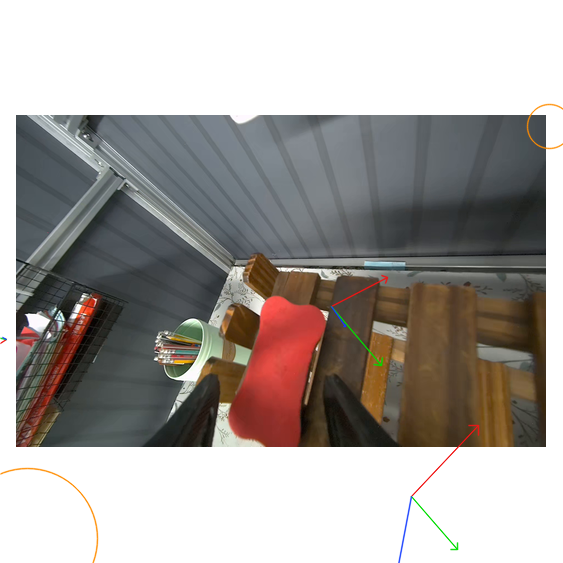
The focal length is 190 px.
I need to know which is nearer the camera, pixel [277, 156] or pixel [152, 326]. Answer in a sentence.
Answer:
Comparing pixel [277, 156] and pixel [152, 326], the smaller distance from the camera belongs to pixel [277, 156].
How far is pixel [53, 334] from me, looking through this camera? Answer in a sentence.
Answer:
The z-distance from the camera to pixel [53, 334] is 26.2 centimeters.
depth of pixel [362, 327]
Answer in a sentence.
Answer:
From where the picture was taken, pixel [362, 327] is about 9.6 centimeters away.
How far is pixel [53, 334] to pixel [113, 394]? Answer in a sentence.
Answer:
The real-world distance between pixel [53, 334] and pixel [113, 394] is approximately 25.7 centimeters.
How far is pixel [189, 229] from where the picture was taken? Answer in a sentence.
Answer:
From where the picture was taken, pixel [189, 229] is about 53.6 centimeters away.
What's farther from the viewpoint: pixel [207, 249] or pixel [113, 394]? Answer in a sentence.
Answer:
Of pixel [207, 249] and pixel [113, 394], the camera is farther from pixel [207, 249].
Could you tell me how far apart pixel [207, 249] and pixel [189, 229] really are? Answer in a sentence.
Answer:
The real-world distance between pixel [207, 249] and pixel [189, 229] is approximately 8.3 centimeters.
